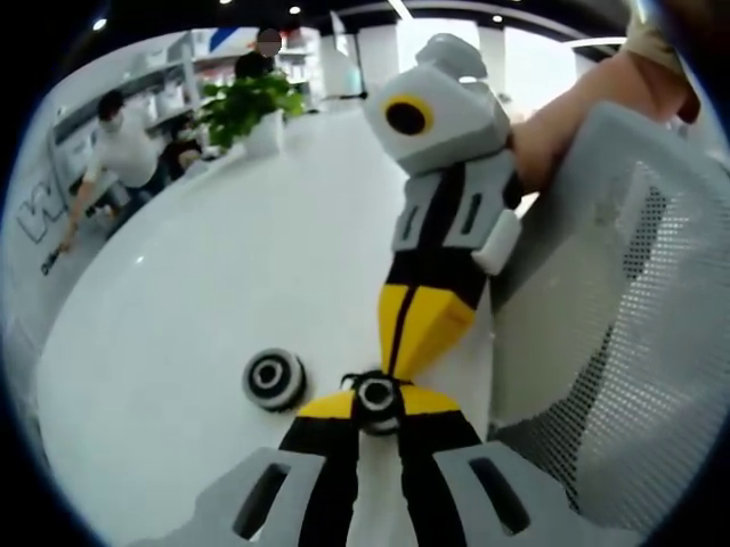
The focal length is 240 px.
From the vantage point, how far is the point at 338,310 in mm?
191

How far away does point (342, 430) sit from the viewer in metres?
0.07

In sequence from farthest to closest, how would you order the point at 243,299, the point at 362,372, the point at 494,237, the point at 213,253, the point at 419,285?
the point at 213,253, the point at 243,299, the point at 362,372, the point at 419,285, the point at 494,237

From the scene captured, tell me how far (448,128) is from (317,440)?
0.488ft

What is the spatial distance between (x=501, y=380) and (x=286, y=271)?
0.712 feet

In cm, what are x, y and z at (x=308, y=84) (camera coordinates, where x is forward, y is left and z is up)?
(259.3, 93.9, 286.8)

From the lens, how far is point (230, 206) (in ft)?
1.25

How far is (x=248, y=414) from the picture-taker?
13.4cm

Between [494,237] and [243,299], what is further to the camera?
[243,299]

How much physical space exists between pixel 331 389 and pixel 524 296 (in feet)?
0.56

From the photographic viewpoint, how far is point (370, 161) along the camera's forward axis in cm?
43.1

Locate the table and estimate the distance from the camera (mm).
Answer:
(205,274), 249 mm

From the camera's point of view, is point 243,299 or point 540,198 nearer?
point 540,198

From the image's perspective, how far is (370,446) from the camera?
118 millimetres

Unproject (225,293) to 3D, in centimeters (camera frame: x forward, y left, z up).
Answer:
(22.0, 15.4, -1.3)

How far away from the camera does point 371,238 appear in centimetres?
25.1

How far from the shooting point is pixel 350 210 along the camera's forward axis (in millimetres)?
299

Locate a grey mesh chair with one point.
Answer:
(616, 342)

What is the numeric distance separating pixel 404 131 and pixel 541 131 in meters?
0.11
